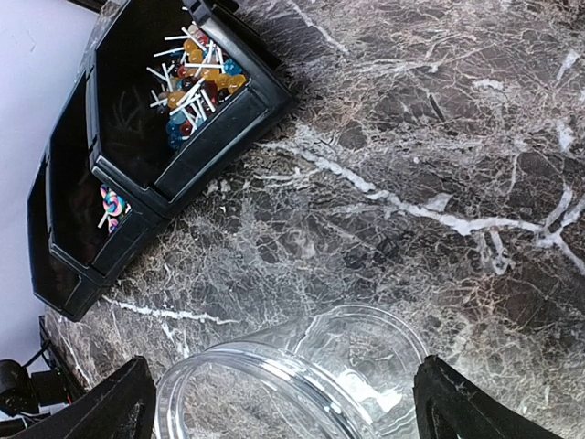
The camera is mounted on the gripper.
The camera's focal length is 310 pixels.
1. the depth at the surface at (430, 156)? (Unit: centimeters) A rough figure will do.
Maybe 14 cm.
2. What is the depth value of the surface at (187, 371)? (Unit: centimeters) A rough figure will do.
It's about 23 cm away.
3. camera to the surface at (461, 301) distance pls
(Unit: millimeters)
Somewhere near 128 mm.
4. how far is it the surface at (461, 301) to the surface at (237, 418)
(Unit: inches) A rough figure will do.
Around 7 in, point to point.
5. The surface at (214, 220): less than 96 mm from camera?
No.
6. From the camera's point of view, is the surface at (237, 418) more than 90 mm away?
Yes.
